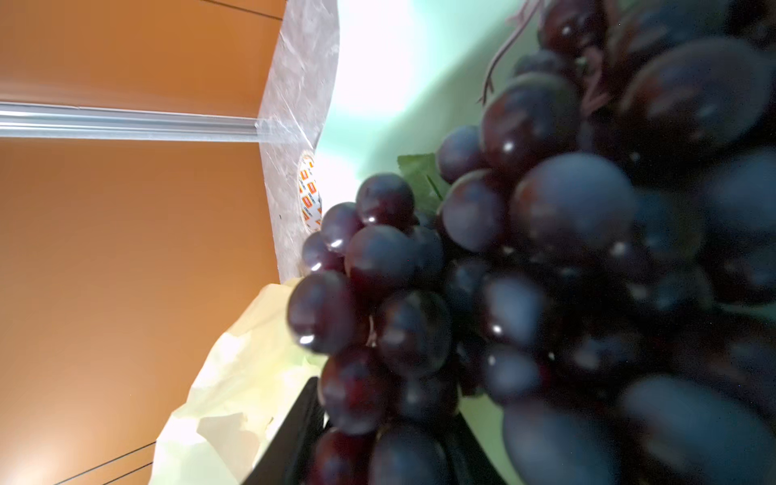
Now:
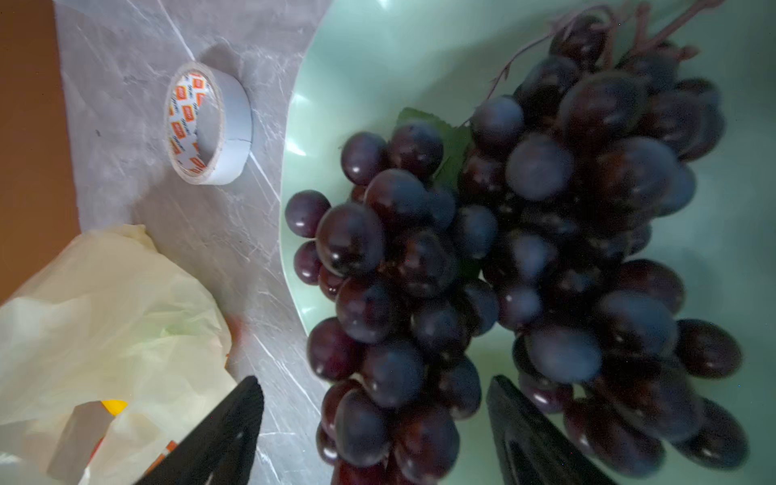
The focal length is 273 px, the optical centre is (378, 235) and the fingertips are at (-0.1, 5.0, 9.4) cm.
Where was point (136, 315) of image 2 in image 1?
[281, 347]
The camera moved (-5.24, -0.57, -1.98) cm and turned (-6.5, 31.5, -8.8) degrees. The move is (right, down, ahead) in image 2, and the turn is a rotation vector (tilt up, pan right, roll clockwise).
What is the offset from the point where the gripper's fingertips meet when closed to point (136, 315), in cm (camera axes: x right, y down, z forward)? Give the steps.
In image 1: (281, 347)
Lens distortion: small
Without the rotation = (281, 347) rotated by (6.5, -31.5, 8.8) degrees = (27, 320)
Disparity in x = 27 - 136 = -109 px
Pixels from centre = 27 - 378 = -351 px
Depth = (focal length * move right - pixels from centre * move ahead) / disparity = (273 * (-5.24) - (-351) * (-1.98)) / (-109) = (-1430.52 - 694.98) / (-109) = -2125.5 / (-109) = 19.5 cm
Right of the camera ~ -17.3 cm
Down from the camera ~ 5.3 cm
Offset = (right, down, depth) - fingertips = (-17.3, 5.3, 19.5) - (-0.1, 5.0, 9.4) = (-17.2, 0.3, 10.1) cm
Between the fingers? no
